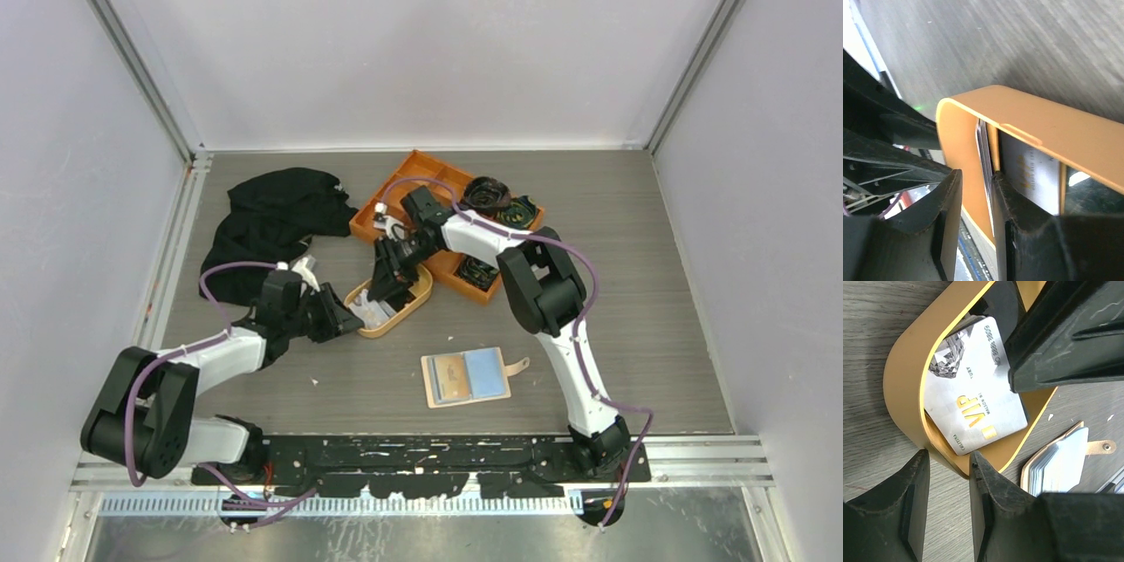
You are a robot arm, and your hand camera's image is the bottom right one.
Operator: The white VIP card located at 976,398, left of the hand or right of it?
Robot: right
